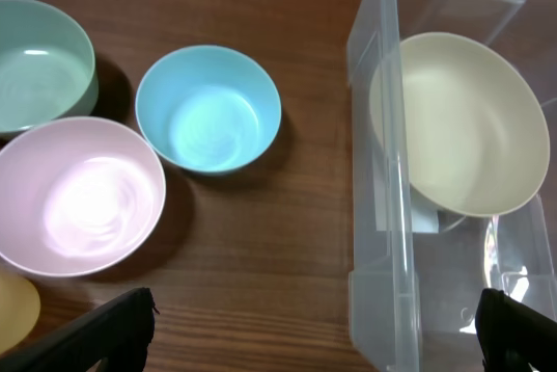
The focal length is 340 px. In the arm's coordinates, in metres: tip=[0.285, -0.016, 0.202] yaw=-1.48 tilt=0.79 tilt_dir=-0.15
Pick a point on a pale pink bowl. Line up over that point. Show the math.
Pale pink bowl: at (75, 186)
Where the gripper would land: (258, 296)
Error right in the image: about -0.159 m
Error up in the image: about 0.087 m
Image right, in the arm's axes = (cos(yaw), sin(yaw)) = (cos(-1.48), sin(-1.48)) = (0.091, -0.996)
Image up, in the arm's axes = (-sin(yaw), cos(yaw)) = (0.996, 0.091)
Move = error right * image right + error up * image up = -0.159 * (0.091, -0.996) + 0.087 * (0.996, 0.091) = (0.072, 0.166) m
New position = tip + move = (0.285, -0.016) + (0.072, 0.166) = (0.357, 0.150) m
Distance to move = sqrt(0.072^2 + 0.166^2) = 0.181 m
Lined up before the move (within 0.02 m)? 0.181 >= 0.02, so no
